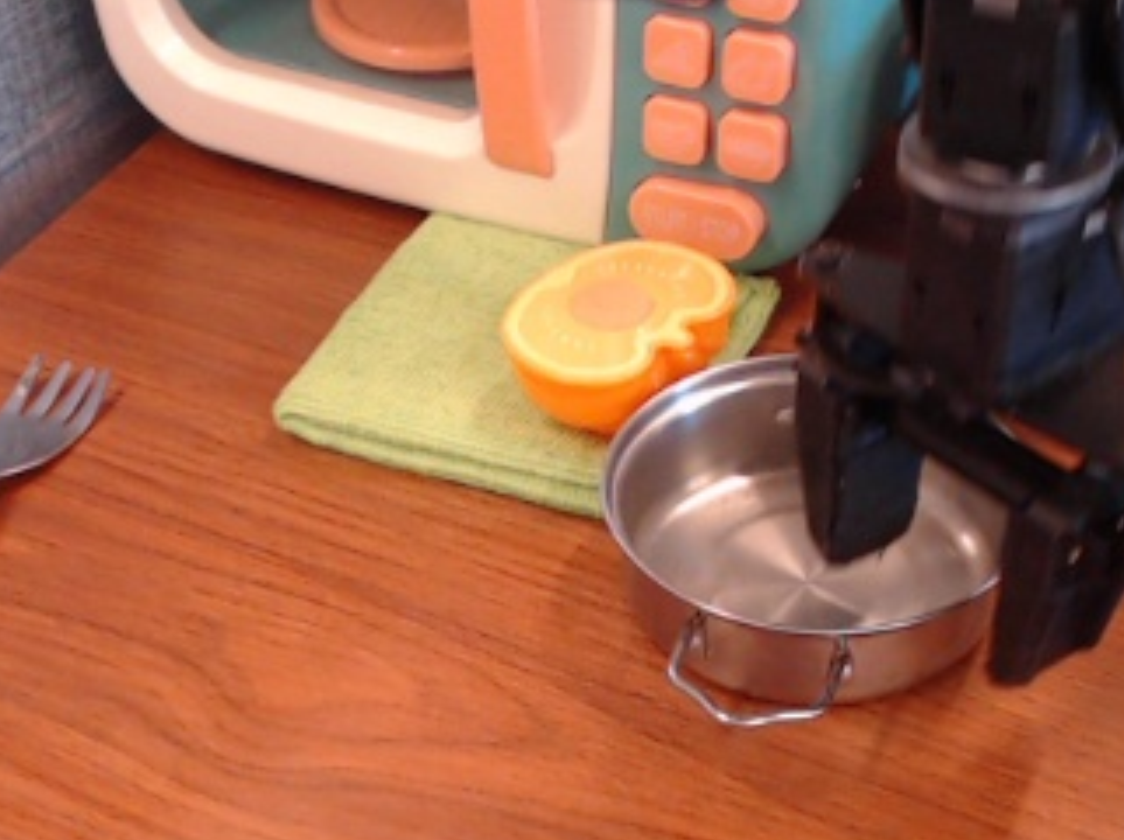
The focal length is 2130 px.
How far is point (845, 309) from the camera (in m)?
0.460
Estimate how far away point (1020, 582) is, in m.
0.427
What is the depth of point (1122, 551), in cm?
41.2
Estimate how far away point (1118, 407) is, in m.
0.411
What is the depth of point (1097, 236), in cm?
40.7
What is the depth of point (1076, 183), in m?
0.385
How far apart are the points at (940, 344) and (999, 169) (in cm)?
4.2
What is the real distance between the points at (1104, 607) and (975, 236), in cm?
8.9
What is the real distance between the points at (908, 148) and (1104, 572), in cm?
9.3
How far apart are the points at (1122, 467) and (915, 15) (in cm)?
9.1
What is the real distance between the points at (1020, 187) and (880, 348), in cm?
7.7
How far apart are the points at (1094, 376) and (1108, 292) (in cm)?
1.7
